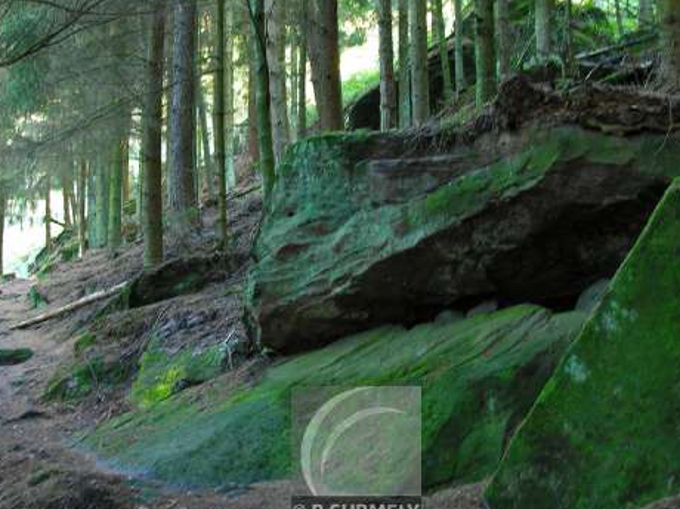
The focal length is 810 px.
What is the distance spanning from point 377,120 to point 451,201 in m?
13.0

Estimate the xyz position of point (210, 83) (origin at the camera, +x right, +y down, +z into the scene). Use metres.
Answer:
(-4.48, -5.92, 28.15)

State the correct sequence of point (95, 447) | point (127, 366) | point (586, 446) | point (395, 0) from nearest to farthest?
point (586, 446) < point (95, 447) < point (127, 366) < point (395, 0)

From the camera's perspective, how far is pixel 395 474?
530cm

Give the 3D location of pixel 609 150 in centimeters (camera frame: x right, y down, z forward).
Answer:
(206, -80, 614)

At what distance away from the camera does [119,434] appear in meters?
7.39

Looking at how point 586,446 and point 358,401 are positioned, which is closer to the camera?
point 586,446

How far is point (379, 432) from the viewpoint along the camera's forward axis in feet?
18.8

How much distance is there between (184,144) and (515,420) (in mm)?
10159

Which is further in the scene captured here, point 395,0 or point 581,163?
point 395,0

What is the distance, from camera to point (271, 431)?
638cm

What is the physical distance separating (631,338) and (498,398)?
1226 millimetres

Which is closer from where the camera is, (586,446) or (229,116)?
(586,446)

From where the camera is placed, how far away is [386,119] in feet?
40.7

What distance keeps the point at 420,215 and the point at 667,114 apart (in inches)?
83.5

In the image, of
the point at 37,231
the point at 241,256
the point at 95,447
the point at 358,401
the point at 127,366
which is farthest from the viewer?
the point at 37,231

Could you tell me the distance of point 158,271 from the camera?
1129 cm

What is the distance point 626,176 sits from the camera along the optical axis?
20.0ft

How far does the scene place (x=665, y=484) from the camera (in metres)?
4.06

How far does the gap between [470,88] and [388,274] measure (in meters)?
9.97

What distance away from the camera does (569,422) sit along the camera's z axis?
441 cm

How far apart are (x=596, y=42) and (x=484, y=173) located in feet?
30.0

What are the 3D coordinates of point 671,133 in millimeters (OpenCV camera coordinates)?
(2485, -902, 6013)
